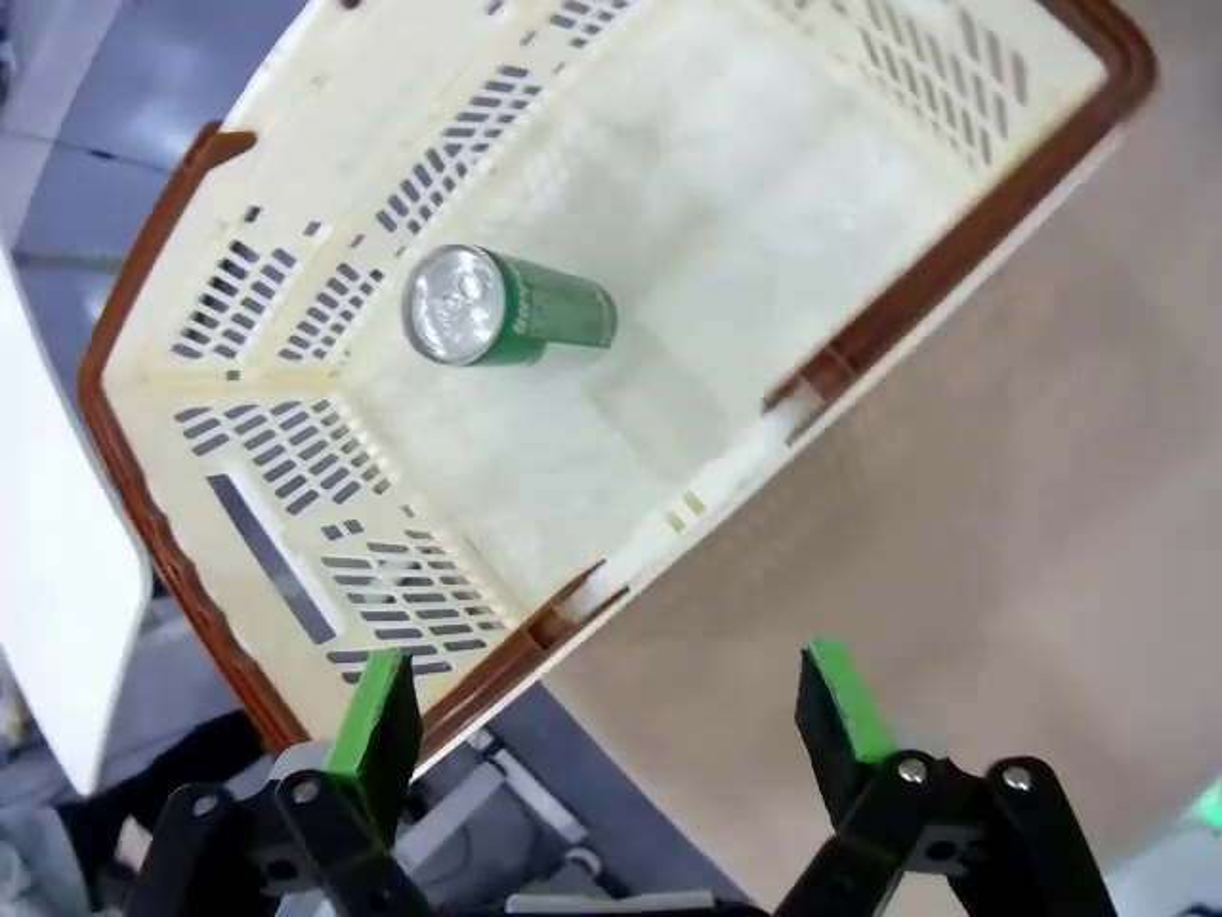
In this picture, how far from the camera is the basket seen at 783,176? No need to be exact.
=> The camera is 14 inches from the basket seen at 783,176.
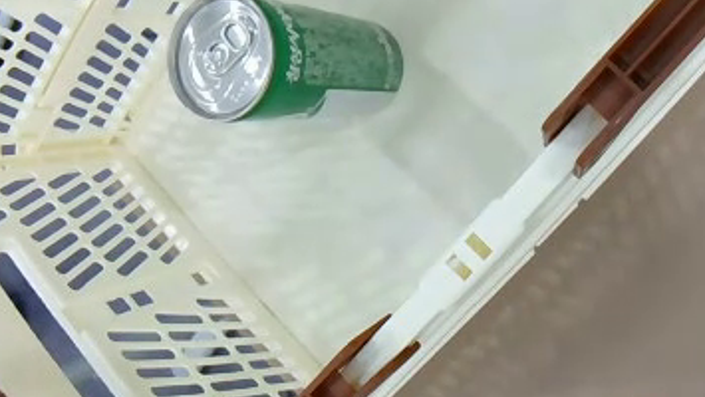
In this picture, how far from the camera is the green drink can seen at 249,58? No need to be exact.
=> The camera is 10 inches from the green drink can seen at 249,58.
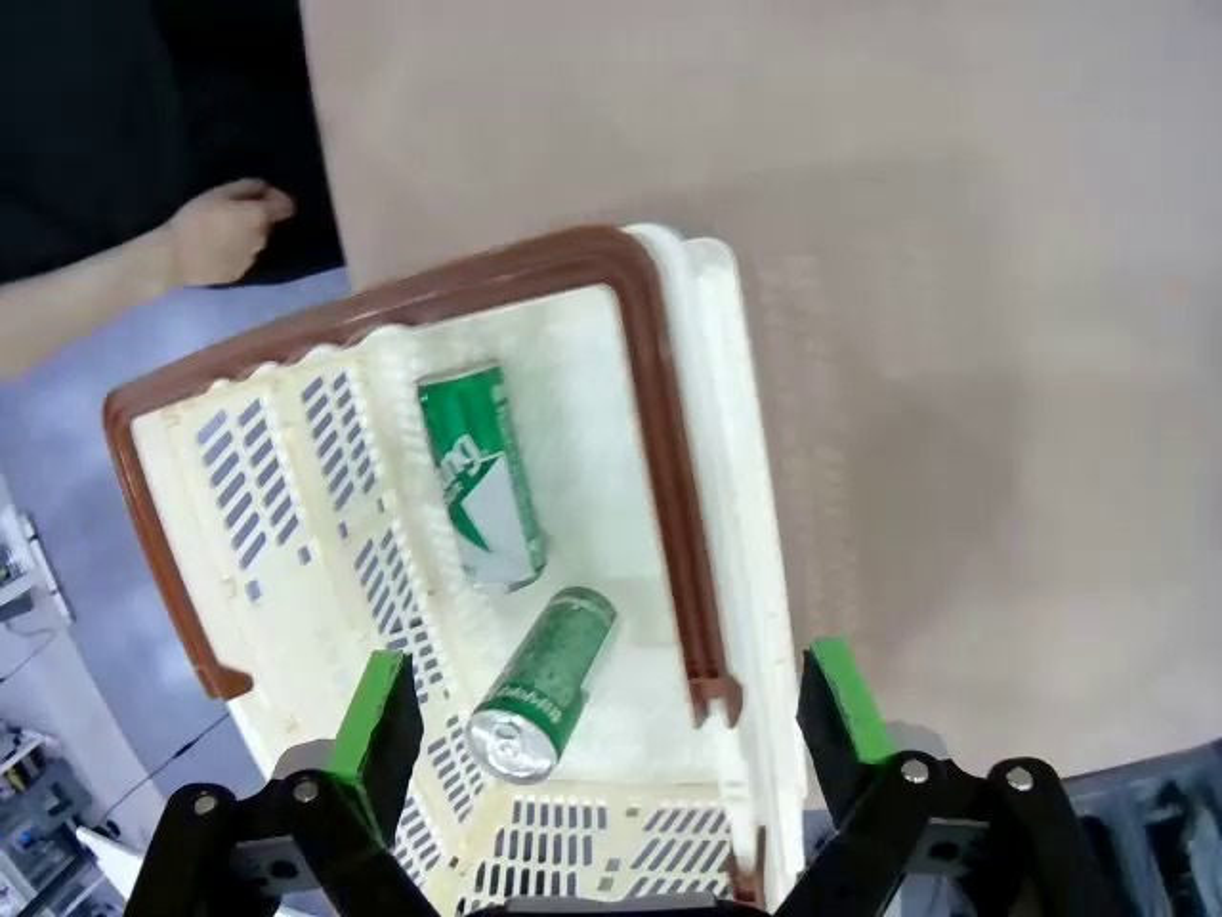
In this picture, how far from the camera is the can seen at 520,730? No need to be exact.
=> The camera is 13 inches from the can seen at 520,730.
